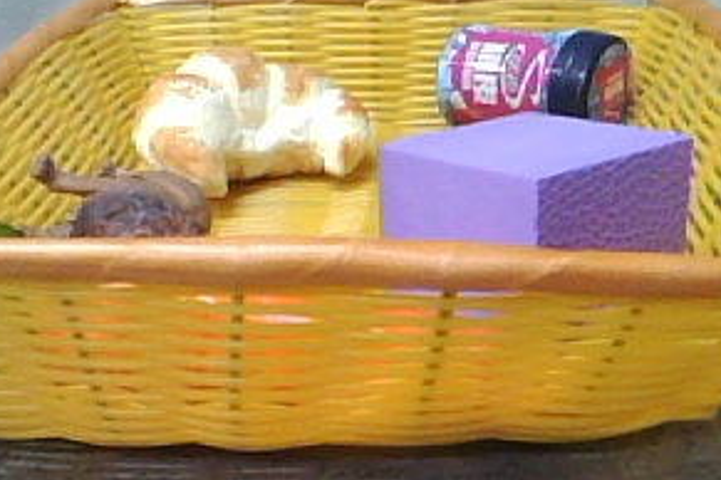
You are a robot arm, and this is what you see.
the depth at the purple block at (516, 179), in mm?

292 millimetres

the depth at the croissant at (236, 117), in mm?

504 millimetres

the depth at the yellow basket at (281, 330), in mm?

268 millimetres

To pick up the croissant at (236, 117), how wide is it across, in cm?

5.6 centimetres

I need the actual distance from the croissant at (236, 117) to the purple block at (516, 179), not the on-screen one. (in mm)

233 millimetres

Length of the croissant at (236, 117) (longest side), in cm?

9.4 centimetres

